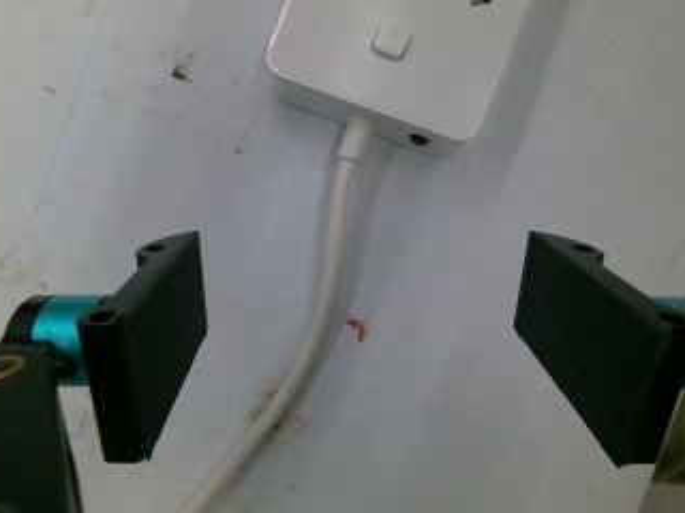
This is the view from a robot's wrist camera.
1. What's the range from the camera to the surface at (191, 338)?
Roughly 4.3 in.
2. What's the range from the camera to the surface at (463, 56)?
Roughly 6.9 in.
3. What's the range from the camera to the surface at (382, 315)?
Roughly 8.0 in.
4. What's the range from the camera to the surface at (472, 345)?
Roughly 8.1 in.
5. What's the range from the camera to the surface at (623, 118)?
Roughly 8.2 in.
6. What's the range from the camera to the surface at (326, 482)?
Roughly 8.0 in.
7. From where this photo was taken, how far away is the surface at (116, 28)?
Roughly 7.8 in.
